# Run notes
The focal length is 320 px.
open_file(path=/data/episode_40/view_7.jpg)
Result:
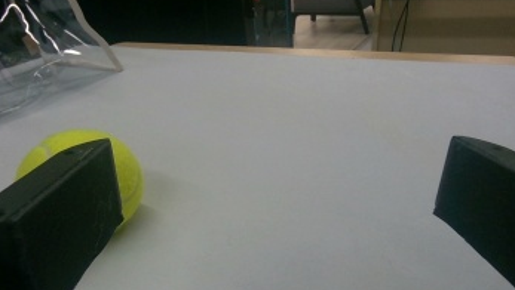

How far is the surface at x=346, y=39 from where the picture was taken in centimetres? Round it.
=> 277
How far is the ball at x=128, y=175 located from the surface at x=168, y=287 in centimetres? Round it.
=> 6
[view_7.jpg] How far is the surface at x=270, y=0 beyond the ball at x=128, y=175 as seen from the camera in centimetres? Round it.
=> 167
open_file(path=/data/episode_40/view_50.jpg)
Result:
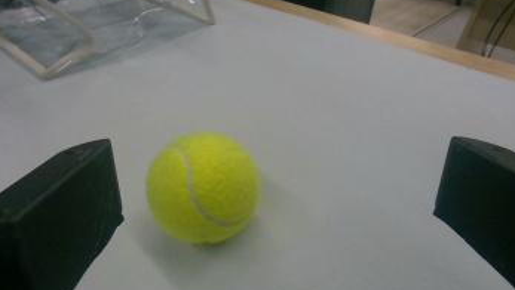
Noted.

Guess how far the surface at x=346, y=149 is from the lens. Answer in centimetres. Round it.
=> 27
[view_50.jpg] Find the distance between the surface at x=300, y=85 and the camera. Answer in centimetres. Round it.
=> 36
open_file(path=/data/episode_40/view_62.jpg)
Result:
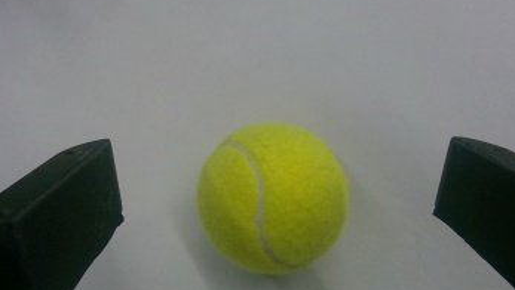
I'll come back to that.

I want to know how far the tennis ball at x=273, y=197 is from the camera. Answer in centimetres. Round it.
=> 11
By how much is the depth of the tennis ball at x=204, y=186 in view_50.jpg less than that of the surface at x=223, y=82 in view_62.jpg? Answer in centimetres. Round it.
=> 6
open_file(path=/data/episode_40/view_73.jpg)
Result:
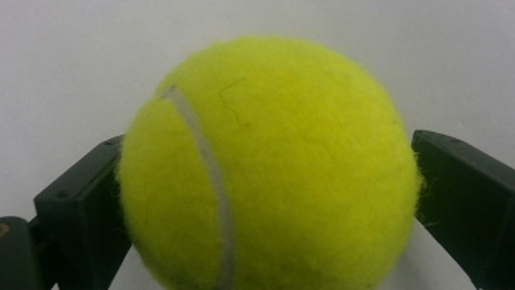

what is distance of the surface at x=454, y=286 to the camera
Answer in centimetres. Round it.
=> 11
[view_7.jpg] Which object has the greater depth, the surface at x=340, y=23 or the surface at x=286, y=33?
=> surface at x=340, y=23
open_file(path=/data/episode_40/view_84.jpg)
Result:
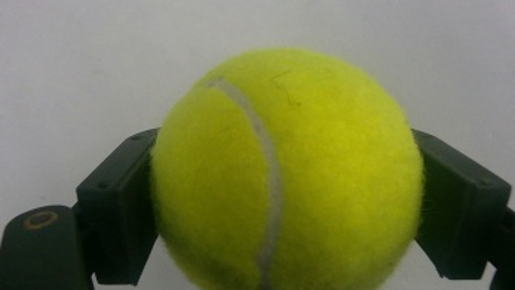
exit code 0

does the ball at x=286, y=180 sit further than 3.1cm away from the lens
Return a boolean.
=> True
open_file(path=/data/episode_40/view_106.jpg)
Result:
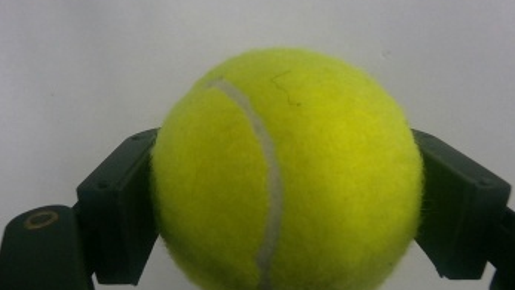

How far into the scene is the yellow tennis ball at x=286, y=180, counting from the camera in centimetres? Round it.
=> 6
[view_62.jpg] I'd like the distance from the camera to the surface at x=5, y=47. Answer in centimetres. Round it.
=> 24
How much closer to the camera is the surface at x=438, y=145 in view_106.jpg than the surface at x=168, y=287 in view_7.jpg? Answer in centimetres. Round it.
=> 7
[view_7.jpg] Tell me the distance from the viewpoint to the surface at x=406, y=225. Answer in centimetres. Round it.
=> 18
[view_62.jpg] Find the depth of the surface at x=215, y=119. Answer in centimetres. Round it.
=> 21
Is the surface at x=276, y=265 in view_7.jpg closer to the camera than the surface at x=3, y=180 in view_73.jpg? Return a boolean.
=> False
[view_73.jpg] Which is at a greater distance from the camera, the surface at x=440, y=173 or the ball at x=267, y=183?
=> surface at x=440, y=173
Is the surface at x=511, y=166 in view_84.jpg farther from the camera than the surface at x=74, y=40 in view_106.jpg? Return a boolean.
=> False
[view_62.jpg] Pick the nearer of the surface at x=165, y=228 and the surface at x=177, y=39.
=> surface at x=165, y=228
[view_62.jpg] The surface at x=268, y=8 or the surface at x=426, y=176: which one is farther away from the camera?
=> surface at x=268, y=8
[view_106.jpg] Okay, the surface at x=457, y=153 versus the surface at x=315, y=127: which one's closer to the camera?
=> surface at x=315, y=127
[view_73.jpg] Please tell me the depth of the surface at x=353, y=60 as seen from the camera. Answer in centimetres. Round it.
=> 12
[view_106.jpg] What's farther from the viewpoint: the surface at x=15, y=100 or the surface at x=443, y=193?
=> surface at x=15, y=100
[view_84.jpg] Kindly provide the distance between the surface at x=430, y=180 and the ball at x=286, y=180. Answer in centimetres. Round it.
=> 5
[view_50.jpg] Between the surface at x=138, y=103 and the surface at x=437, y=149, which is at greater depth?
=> surface at x=138, y=103
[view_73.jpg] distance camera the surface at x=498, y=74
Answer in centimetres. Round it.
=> 12
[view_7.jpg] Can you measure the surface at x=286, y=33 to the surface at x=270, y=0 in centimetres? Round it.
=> 28
